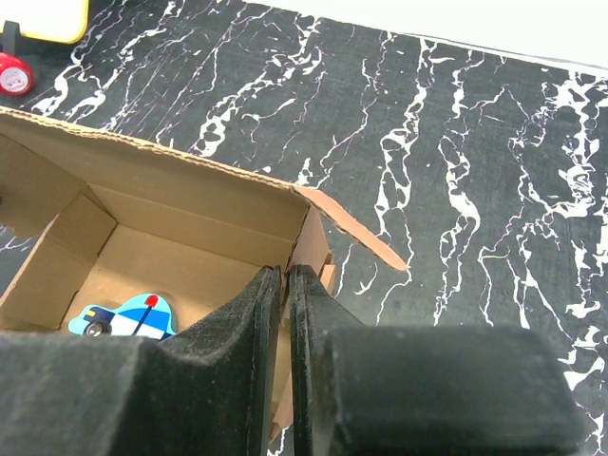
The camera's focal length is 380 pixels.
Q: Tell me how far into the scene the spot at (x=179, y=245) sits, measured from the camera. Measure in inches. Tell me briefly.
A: Seen from the camera, the spot at (x=179, y=245) lies at a depth of 11.0 in.
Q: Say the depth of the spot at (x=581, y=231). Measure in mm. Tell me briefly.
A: Relative to the camera, the spot at (x=581, y=231) sits at a depth of 273 mm.
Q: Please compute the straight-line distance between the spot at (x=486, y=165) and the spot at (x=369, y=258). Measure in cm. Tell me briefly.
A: The estimated distance from the spot at (x=369, y=258) to the spot at (x=486, y=165) is 12.8 cm.
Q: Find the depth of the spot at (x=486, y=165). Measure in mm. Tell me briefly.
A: The spot at (x=486, y=165) has a depth from the camera of 301 mm.
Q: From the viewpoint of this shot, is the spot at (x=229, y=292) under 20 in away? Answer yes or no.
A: Yes
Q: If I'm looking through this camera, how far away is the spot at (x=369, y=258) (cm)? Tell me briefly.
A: Seen from the camera, the spot at (x=369, y=258) lies at a depth of 27.1 cm.
